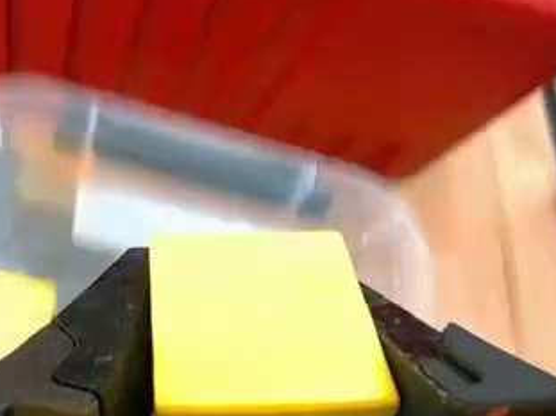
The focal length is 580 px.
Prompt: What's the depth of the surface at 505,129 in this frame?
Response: 0.515 m.

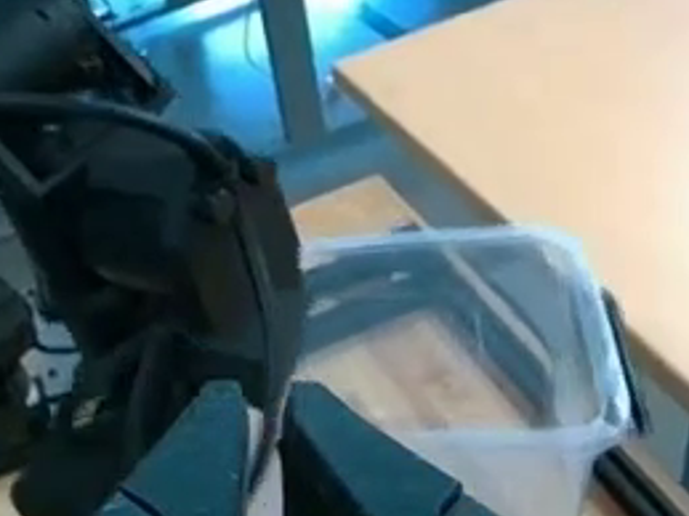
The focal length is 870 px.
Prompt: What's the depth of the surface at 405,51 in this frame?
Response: 1.002 m.

